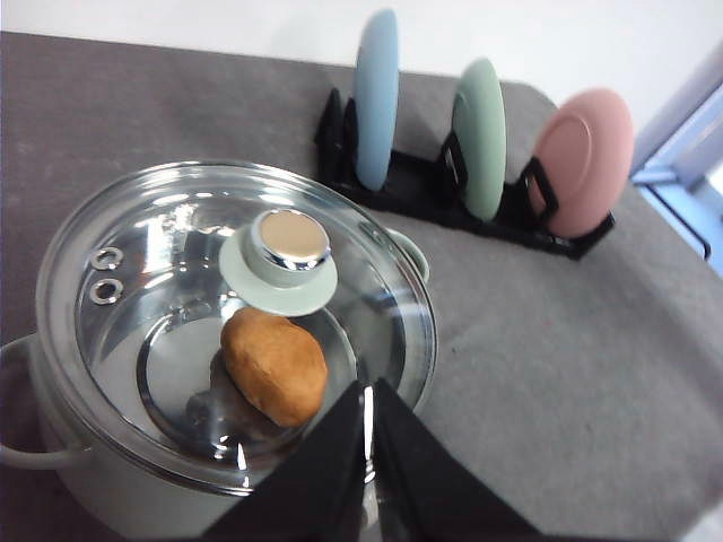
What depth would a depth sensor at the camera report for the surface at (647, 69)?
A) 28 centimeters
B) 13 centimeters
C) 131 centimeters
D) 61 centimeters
C)
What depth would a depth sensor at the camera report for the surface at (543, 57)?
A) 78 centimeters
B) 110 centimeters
B)
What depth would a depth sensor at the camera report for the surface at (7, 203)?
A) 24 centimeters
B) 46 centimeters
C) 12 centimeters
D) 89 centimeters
B)
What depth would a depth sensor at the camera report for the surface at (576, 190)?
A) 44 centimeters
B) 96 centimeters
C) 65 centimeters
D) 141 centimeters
C)
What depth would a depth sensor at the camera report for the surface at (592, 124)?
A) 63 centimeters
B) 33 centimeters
A)
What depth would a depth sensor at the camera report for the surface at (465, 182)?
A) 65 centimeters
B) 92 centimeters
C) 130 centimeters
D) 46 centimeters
A)
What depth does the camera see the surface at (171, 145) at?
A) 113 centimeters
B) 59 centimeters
B)
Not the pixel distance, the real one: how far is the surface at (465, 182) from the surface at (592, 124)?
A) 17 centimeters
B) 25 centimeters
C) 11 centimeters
A)
